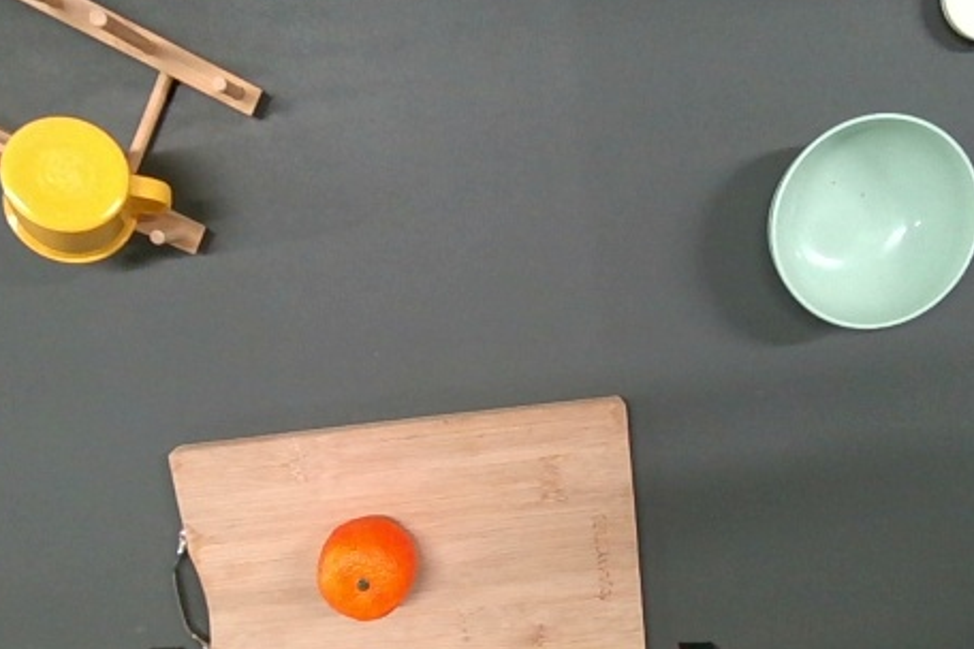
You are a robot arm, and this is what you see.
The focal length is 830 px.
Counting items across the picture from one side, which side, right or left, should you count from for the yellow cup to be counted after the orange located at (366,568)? right
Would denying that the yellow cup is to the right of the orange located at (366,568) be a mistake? no
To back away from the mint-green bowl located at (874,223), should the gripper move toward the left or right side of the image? left
